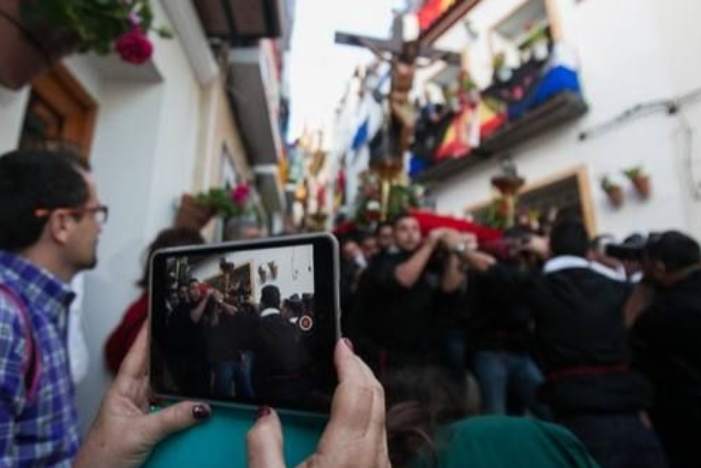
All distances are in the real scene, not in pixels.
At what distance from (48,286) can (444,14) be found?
10962 millimetres

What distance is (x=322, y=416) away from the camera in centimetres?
61

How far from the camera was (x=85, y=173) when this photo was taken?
61.0 inches

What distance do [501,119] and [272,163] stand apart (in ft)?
16.1

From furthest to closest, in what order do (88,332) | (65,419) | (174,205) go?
(174,205)
(88,332)
(65,419)

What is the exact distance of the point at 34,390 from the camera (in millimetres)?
1142

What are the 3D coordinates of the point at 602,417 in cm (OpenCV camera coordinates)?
(120, 87, 224)

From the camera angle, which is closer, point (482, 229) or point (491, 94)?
point (482, 229)

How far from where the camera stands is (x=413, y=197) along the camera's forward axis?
369cm

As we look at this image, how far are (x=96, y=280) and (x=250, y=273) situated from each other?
291 cm

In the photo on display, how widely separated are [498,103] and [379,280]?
7.71 metres

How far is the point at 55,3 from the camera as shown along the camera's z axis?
137 cm

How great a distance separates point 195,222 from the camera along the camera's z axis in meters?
3.42

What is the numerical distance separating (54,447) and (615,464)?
226cm

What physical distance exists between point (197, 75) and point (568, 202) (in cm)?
720

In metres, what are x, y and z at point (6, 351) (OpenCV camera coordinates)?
(-0.87, 0.30, 1.04)

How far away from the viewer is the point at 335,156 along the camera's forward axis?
589 inches

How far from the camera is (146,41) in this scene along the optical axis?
174 cm

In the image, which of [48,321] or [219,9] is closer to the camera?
[48,321]

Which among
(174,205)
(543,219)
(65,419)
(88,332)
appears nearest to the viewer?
(65,419)

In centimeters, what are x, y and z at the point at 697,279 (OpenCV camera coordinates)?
(171, 21, 232)

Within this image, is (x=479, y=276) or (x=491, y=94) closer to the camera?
(x=479, y=276)

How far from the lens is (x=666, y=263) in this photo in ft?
7.95
